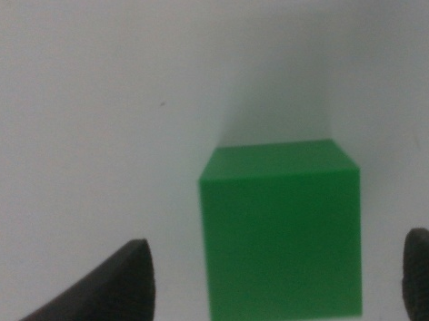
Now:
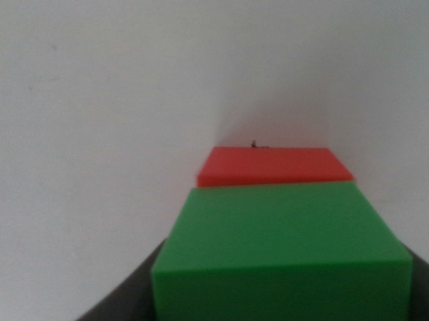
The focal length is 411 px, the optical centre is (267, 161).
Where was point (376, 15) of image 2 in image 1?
out of view
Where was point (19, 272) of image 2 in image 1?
out of view
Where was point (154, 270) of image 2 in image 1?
on the gripper
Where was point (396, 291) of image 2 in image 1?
on the gripper
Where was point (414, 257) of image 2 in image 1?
on the gripper
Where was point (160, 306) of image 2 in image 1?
on the gripper
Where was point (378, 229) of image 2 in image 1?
on the gripper
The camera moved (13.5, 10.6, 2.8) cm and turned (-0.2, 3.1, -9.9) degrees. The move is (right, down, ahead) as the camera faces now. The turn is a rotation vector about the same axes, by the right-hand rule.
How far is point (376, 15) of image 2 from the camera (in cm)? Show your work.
Same point in image 1: out of view, so can't triangulate
Depth by eye ≈ 16.9 cm
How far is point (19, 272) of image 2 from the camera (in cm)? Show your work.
Same point in image 1: out of view, so can't triangulate
Depth by eye ≈ 17.2 cm
